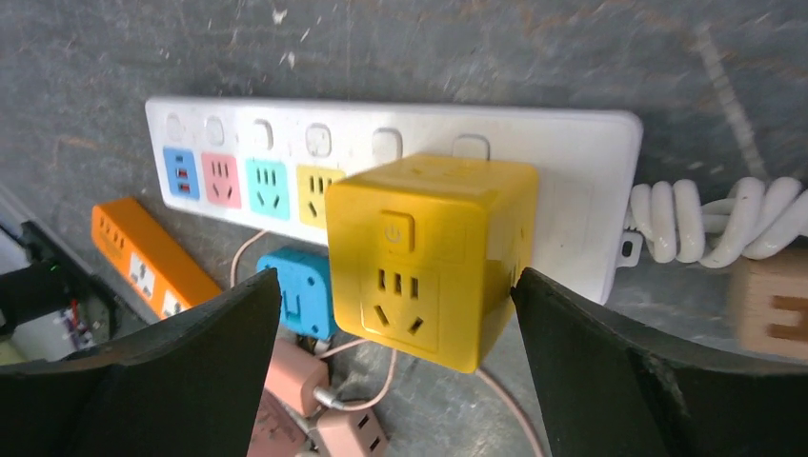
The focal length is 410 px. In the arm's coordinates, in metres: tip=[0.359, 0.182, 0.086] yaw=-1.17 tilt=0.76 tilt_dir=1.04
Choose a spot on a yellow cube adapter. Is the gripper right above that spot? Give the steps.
Yellow cube adapter: pixel (430, 216)
Going straight down, the gripper lands at: (397, 276)
Offset right in the picture ≈ 0.020 m
Offset up in the picture ≈ 0.029 m
Picture right, in the arm's axes = (cos(yaw), sin(yaw)) = (cos(-1.17), sin(-1.17)) = (0.390, -0.921)
Picture up, in the arm's axes = (-sin(yaw), cos(yaw)) = (0.921, 0.390)
Move = offset right × picture right + offset up × picture up = 0.020 × (0.390, -0.921) + 0.029 × (0.921, 0.390) = (0.035, -0.007) m
Target = tip + move = (0.359, 0.182) + (0.035, -0.007) = (0.394, 0.175) m
Distance to move = √(0.035² + (-0.007)²) = 0.036 m
Lined up (within 0.02 m)? 0.036 ≥ 0.02, so no
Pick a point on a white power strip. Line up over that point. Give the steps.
White power strip: pixel (233, 145)
Going straight down, the gripper lands at: (397, 276)
Offset right in the picture ≈ -0.141 m
Offset up in the picture ≈ 0.036 m
Picture right, in the arm's axes = (cos(yaw), sin(yaw)) = (cos(-1.17), sin(-1.17)) = (0.390, -0.921)
Picture up, in the arm's axes = (-sin(yaw), cos(yaw)) = (0.921, 0.390)
Move = offset right × picture right + offset up × picture up = -0.141 × (0.390, -0.921) + 0.036 × (0.921, 0.390) = (-0.022, 0.144) m
Target = tip + move = (0.359, 0.182) + (-0.022, 0.144) = (0.337, 0.326) m
Distance to move = √((-0.022)² + 0.144²) = 0.146 m
Already lined up (within 0.02 m)? 0.146 ≥ 0.02, so no
